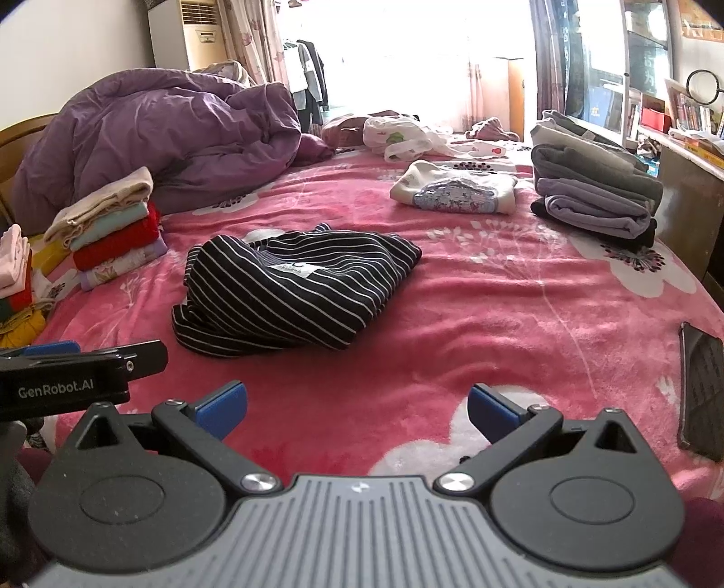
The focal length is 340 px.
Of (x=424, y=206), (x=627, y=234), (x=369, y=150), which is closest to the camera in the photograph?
(x=627, y=234)

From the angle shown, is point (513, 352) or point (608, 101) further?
point (608, 101)

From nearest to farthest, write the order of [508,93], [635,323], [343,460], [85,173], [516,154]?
[343,460], [635,323], [85,173], [516,154], [508,93]

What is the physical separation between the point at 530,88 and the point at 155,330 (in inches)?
97.29

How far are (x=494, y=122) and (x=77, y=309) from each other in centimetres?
142.8

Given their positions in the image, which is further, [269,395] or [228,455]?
[269,395]

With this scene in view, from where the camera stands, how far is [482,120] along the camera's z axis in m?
2.996

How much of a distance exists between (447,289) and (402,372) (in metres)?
0.123

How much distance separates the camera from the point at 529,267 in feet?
1.286

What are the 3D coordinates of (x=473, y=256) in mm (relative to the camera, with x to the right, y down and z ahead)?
(154, -64, 427)

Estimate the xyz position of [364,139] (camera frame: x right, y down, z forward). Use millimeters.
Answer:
(18, -473, 882)

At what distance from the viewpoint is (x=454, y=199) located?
20.40 inches

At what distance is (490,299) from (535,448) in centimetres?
31.1

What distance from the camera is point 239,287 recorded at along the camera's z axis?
310 mm

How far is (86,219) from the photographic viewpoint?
45.1cm

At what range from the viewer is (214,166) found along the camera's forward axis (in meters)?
0.743

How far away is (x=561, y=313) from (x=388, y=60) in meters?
3.497

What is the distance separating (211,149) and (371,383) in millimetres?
767

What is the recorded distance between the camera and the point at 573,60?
1316mm

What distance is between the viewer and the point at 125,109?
0.655 metres

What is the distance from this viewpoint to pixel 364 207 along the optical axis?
58.7 cm

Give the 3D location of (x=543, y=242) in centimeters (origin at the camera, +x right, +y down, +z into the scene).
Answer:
(27.0, -9.1, 43.1)

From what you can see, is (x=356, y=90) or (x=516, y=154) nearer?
(x=516, y=154)
